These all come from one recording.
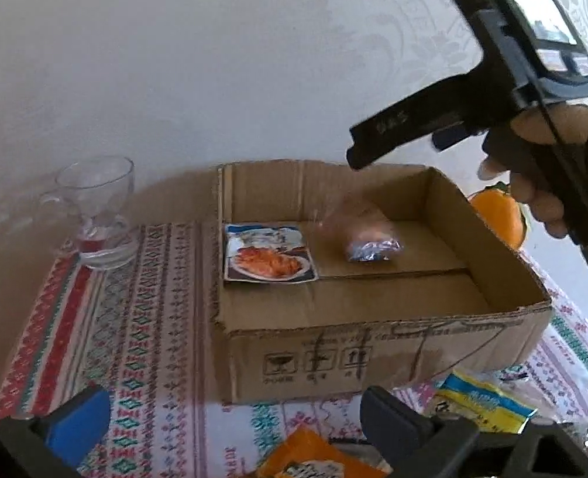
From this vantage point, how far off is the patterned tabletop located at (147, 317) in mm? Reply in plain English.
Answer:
Roughly 348 mm.
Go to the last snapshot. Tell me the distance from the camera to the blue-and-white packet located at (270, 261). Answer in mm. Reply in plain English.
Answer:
Depth: 387 mm.
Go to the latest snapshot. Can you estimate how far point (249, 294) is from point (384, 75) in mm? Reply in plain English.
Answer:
Around 277 mm, point to point.
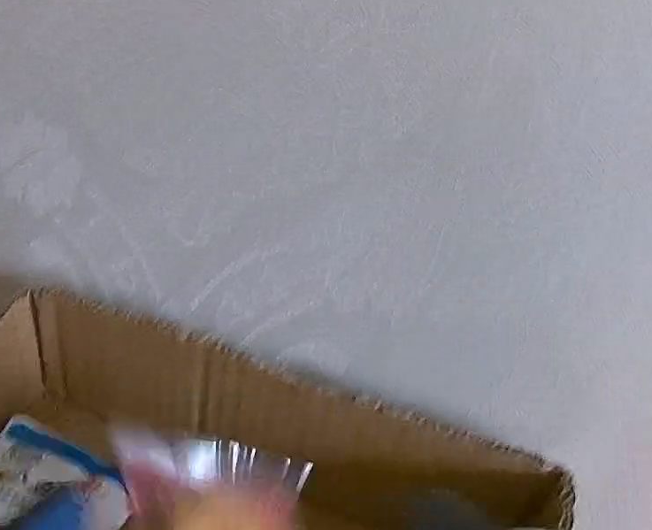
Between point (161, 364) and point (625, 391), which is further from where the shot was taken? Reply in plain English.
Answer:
Point (161, 364) is the more distant one.
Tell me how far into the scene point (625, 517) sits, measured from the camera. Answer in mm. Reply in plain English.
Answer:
Estimated at 251 mm.
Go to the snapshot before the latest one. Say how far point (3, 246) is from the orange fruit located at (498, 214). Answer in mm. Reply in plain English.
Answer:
588 mm or so.
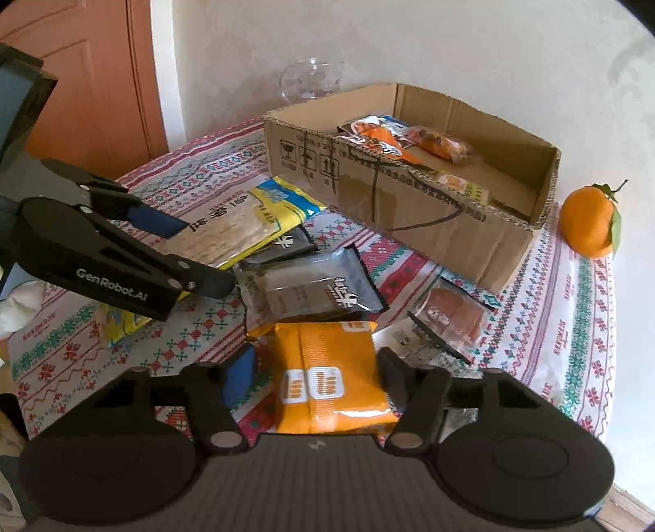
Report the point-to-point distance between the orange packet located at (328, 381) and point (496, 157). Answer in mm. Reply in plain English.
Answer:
About 372 mm, straight-line.
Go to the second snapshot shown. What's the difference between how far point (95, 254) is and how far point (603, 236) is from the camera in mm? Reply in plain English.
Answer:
About 70 mm.
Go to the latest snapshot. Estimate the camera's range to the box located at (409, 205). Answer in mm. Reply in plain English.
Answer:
It's roughly 203 mm from the lens.
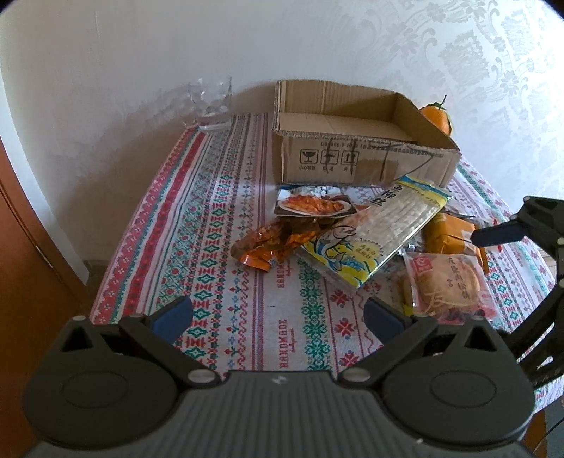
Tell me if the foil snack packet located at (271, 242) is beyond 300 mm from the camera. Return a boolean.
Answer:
false
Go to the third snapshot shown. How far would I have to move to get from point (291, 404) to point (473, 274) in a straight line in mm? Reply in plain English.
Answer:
Straight line: 154 mm.
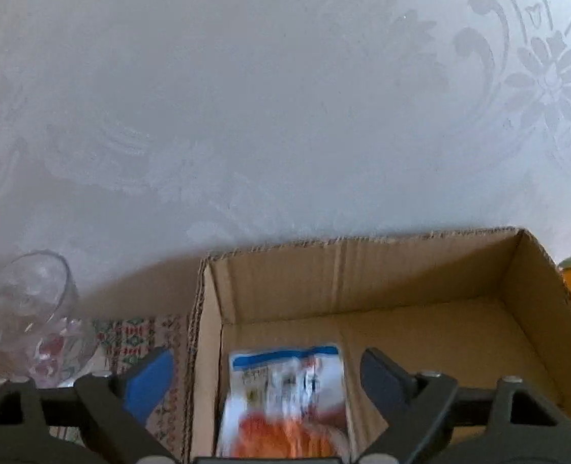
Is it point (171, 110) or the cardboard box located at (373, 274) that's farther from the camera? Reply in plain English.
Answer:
Looks like the cardboard box located at (373, 274).
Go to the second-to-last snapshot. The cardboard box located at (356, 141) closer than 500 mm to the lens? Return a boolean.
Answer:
true
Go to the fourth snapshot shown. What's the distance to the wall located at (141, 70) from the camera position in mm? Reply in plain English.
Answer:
The wall located at (141, 70) sits about 400 mm away.
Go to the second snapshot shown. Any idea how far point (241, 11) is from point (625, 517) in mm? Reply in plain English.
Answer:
That's roughly 253 mm.
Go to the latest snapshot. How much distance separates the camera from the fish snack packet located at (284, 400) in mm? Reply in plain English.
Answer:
Approximately 208 mm.
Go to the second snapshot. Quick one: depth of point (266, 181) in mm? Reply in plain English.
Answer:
230 mm or so.
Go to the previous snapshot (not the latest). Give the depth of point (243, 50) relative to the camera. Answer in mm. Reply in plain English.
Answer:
Close to 396 mm.
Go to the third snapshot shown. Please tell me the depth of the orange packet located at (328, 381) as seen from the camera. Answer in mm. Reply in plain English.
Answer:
131 mm or so.
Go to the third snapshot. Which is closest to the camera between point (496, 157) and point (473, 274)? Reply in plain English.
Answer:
The nearer one is point (473, 274).
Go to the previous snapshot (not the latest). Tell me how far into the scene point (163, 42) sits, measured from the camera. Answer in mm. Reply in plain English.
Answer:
364 mm from the camera.
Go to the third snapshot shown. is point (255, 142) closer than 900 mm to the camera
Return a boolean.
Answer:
true
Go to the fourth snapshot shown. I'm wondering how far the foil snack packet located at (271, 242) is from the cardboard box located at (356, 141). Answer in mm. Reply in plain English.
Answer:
Around 151 mm, point to point.
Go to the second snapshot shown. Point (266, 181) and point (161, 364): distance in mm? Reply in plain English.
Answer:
~97 mm
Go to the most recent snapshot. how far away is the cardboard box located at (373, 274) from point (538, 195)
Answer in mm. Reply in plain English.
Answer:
They're about 159 mm apart.
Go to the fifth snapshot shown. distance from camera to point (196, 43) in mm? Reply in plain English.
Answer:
Around 173 mm.
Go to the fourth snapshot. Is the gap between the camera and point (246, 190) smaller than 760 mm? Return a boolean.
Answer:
true
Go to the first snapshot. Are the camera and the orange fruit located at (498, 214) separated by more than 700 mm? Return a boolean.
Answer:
false
